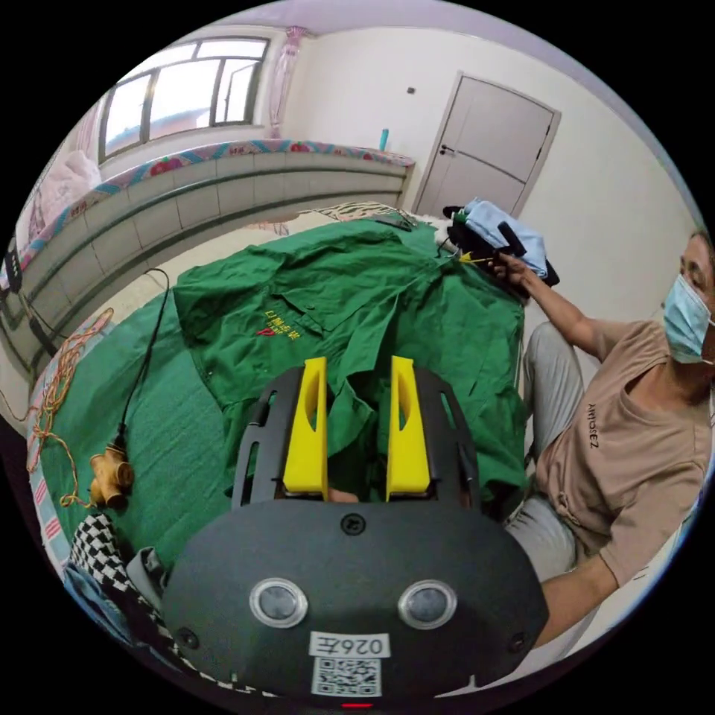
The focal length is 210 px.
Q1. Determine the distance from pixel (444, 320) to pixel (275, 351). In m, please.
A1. 0.394 metres

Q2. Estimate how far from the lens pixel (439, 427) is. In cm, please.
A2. 8.0 centimetres

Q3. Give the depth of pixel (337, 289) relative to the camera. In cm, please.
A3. 47.3 centimetres

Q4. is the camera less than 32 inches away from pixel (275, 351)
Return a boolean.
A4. true

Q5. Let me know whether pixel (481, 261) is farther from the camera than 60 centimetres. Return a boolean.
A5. true

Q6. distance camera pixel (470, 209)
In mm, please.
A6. 688 millimetres

